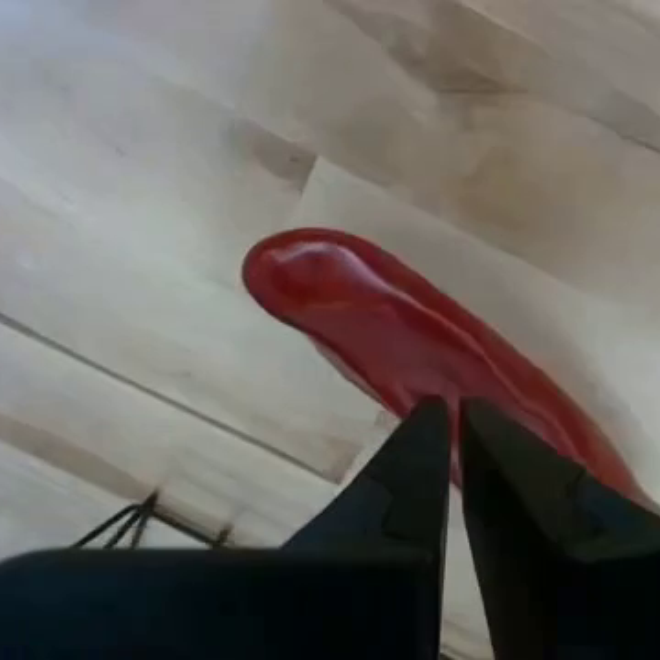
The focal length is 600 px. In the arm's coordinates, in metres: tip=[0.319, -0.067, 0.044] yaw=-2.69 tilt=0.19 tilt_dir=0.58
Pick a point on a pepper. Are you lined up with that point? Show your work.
Pepper: at (373, 321)
Spot straight below the gripper: (477, 356)
Offset right in the picture ≈ -0.024 m
Offset up in the picture ≈ 0.008 m
Picture right, in the arm's axes = (cos(yaw), sin(yaw)) = (cos(-2.69), sin(-2.69)) = (-0.900, -0.436)
Picture up, in the arm's axes = (-sin(yaw), cos(yaw)) = (0.436, -0.900)
Move = offset right × picture right + offset up × picture up = -0.024 × (-0.900, -0.436) + 0.008 × (0.436, -0.900) = (0.025, 0.003) m
New position = tip + move = (0.319, -0.067) + (0.025, 0.003) = (0.344, -0.064) m
Length of the move = √(0.025² + 0.003²) = 0.025 m
Lined up (within 0.02 m)? 0.025 ≥ 0.02, so no
